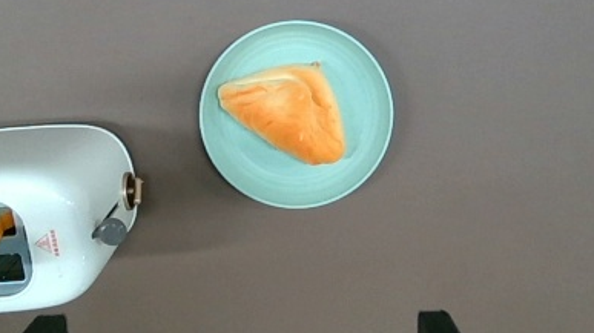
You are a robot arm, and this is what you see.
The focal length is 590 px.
[request] Seen from the wrist camera, is moving the toaster toward the green plate near (264, 172) a move to the right or to the left?
Options: left | right
[reply] right
[request] From what you can see, is the green plate near (264, 172) too wide to fit between fingers opened to 46cm?
Options: Yes | No
[reply] No
